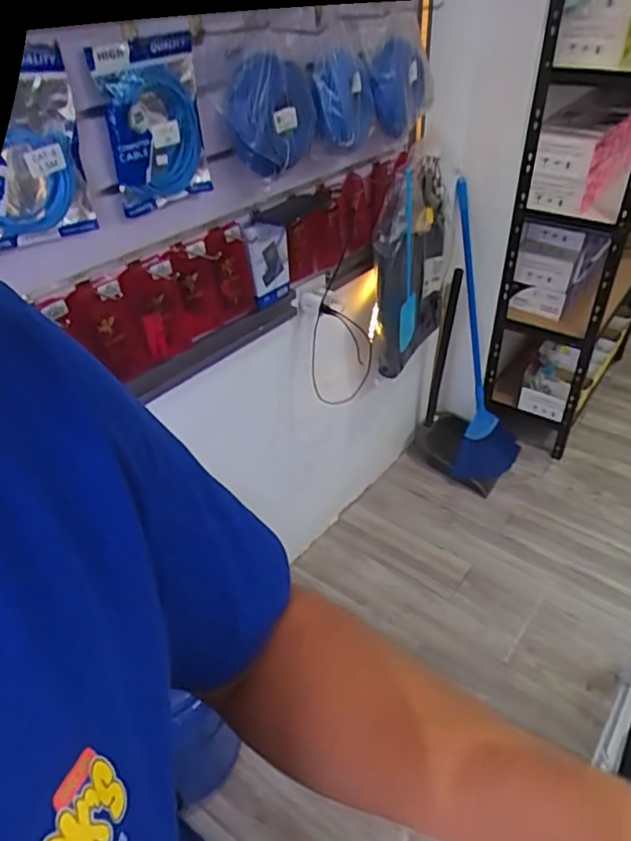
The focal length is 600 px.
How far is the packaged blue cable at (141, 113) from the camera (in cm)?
80.1
